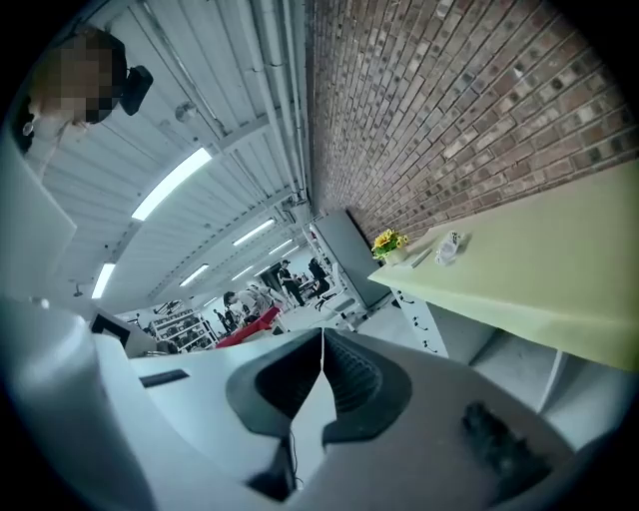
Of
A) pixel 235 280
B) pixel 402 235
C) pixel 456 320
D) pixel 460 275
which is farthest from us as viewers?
pixel 235 280

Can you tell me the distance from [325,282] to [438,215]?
296.0 centimetres

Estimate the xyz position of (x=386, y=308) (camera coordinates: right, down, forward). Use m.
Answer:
(0.812, 0.685, 1.786)

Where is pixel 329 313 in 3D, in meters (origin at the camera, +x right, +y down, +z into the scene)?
(0.077, 0.697, 1.724)

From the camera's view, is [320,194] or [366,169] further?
[320,194]

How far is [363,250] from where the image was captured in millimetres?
2140

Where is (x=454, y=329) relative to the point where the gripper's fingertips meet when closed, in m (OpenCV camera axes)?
(0.634, 0.303, 0.432)

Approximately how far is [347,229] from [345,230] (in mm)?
34

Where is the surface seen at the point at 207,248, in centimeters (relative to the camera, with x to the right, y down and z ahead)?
(-291.9, -19.0, 322.0)

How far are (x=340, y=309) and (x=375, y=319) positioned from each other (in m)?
0.455

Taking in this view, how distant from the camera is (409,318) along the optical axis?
0.828 meters

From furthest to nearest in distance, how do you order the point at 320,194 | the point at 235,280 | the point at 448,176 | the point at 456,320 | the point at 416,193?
1. the point at 235,280
2. the point at 320,194
3. the point at 416,193
4. the point at 448,176
5. the point at 456,320

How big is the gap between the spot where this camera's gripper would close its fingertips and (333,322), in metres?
2.343

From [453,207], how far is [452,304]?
0.740m

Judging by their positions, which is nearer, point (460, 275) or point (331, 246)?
point (460, 275)

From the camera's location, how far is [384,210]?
1.381 metres

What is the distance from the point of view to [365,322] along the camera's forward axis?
1.776m

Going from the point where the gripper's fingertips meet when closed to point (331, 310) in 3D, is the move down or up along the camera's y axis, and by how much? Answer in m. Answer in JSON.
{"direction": "down", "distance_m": 0.602}

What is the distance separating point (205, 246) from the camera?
10.549 feet

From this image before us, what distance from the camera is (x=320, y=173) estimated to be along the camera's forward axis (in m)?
2.263

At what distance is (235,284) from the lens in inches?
167.69

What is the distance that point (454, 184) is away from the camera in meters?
0.609

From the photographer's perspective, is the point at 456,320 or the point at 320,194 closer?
the point at 456,320

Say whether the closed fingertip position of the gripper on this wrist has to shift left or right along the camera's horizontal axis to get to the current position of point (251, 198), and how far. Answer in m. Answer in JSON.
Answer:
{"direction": "left", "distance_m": 1.553}

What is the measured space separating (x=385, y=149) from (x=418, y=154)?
0.278 metres

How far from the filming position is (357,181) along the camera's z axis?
1.496 meters

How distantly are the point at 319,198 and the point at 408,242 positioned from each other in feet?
7.645
